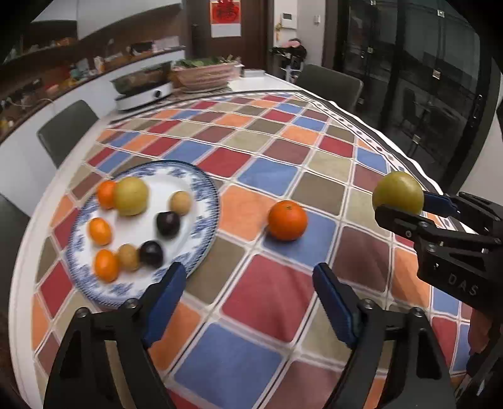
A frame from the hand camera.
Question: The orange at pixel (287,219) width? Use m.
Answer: Roughly 0.039m.

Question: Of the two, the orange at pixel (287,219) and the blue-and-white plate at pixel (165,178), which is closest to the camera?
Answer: The orange.

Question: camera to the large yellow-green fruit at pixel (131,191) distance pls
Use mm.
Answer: Roughly 191mm.

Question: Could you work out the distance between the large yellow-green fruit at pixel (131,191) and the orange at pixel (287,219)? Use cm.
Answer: Roughly 17.3cm.

